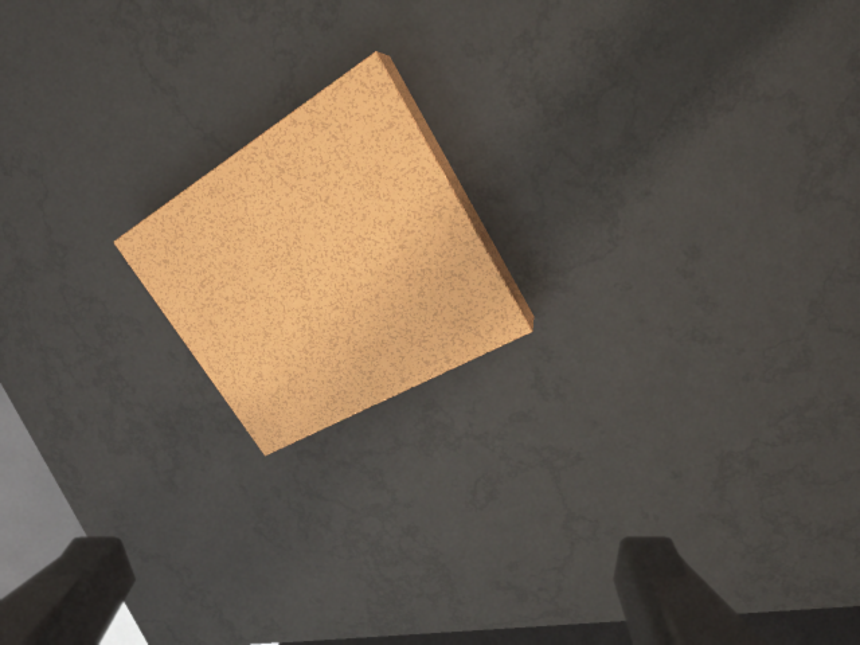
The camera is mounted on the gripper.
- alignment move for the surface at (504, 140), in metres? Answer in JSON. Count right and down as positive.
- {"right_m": 0.050, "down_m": -0.025}
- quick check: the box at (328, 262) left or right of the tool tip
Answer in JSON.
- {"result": "left"}
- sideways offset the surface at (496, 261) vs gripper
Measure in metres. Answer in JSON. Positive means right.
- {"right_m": 0.046}
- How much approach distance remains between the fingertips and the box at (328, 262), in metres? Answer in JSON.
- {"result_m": 0.270}
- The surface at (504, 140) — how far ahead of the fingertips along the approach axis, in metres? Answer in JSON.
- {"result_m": 0.289}
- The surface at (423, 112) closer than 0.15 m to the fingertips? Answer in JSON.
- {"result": false}
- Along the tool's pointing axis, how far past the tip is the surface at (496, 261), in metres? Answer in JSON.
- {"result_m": 0.260}
